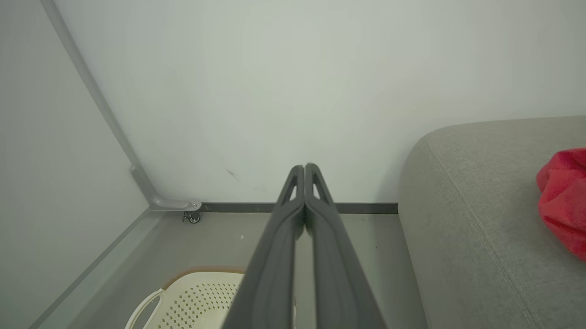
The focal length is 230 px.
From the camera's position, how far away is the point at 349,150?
24.14 inches

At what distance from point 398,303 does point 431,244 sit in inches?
9.43

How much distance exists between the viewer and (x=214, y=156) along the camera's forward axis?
28.33 inches

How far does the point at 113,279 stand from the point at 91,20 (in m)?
0.731

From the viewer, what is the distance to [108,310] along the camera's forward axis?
58.7cm

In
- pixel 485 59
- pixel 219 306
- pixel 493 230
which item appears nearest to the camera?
pixel 493 230

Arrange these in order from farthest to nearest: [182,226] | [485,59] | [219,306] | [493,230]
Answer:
[182,226] → [219,306] → [485,59] → [493,230]

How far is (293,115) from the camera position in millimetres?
589

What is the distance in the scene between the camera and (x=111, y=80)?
63.8 cm

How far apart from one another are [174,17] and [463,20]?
23.76 inches

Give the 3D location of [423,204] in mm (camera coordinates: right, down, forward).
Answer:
(231, 73, 393)

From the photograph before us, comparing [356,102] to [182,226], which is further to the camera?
[182,226]

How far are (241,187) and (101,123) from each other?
46.3 cm

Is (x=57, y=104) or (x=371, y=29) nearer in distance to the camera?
(x=371, y=29)

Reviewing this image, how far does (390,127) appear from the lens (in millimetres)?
554

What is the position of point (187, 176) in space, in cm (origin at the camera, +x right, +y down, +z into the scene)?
(-35.8, 4.9, 78.8)

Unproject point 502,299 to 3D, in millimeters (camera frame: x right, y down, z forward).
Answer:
(208, 135, 210)

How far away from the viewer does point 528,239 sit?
22.4 centimetres

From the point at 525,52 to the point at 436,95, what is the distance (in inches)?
6.62

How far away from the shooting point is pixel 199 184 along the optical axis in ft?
2.629

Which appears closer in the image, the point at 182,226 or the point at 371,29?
the point at 371,29

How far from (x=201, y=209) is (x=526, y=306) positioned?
2.845 feet

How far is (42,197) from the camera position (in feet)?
1.731
